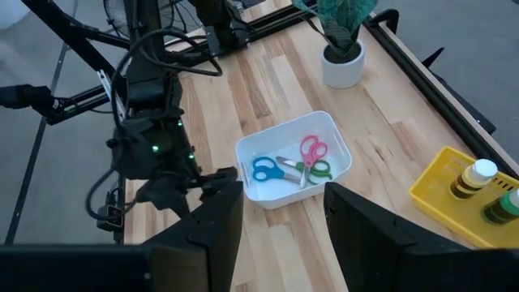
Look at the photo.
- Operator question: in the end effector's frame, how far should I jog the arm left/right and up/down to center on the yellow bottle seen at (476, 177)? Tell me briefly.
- Move the gripper 30 cm right and 12 cm down.
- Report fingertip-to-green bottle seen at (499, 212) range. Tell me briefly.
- Something like 45 cm.
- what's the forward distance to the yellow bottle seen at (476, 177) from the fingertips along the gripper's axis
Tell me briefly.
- 24 cm.
